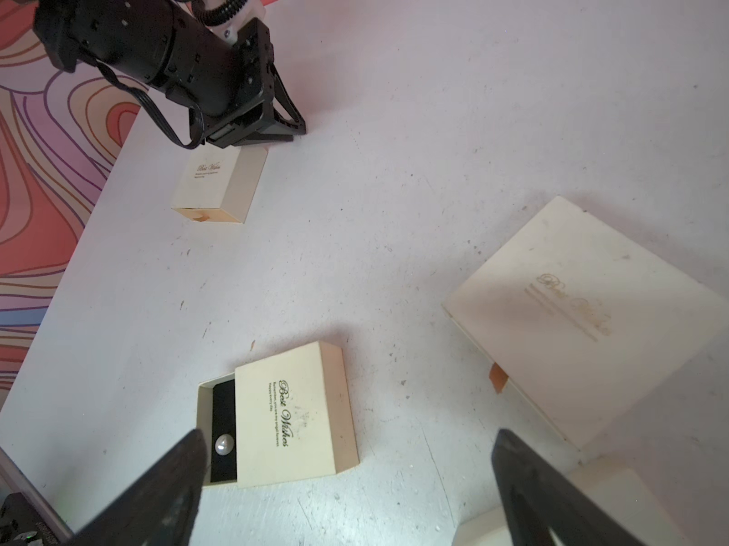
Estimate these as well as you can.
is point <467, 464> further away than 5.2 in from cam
yes

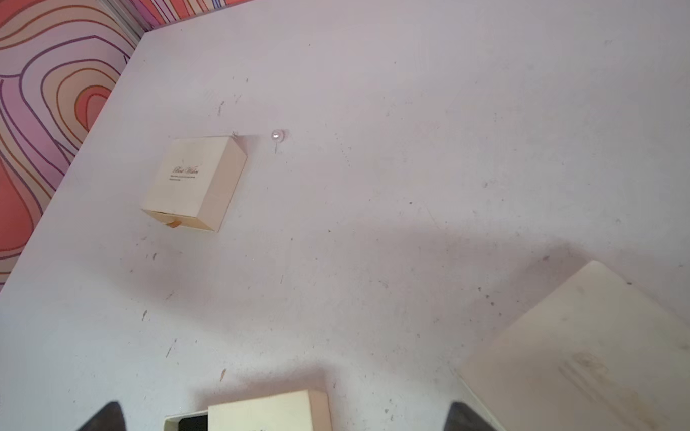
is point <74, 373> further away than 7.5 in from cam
yes

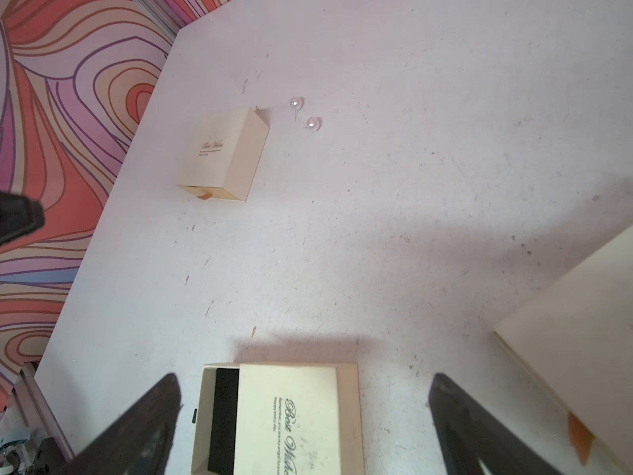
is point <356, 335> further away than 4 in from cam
yes

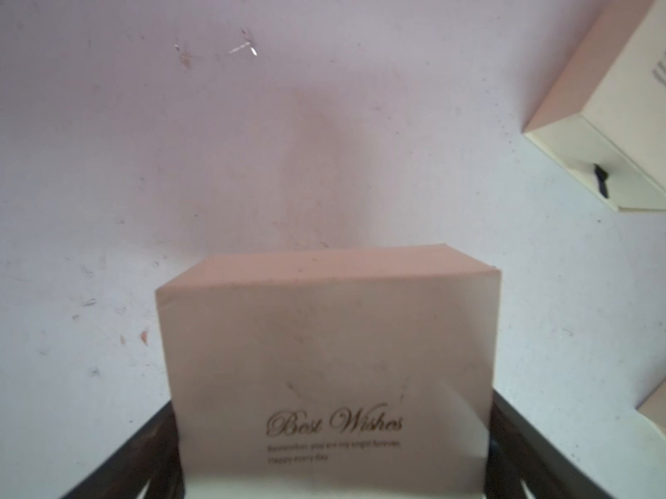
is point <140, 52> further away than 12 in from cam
no

